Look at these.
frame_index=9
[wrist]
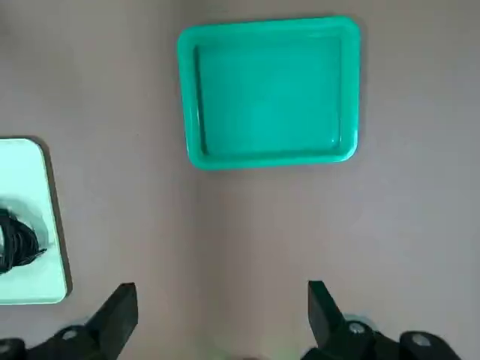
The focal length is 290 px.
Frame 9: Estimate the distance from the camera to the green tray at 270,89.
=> It's roughly 0.569 m from the lens.
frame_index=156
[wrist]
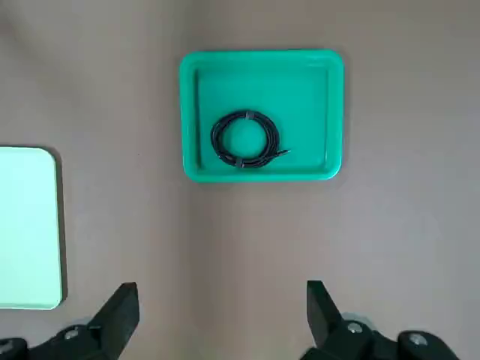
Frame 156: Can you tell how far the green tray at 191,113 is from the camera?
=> Somewhere near 0.608 m.
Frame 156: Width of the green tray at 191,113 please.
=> It's about 0.340 m across.
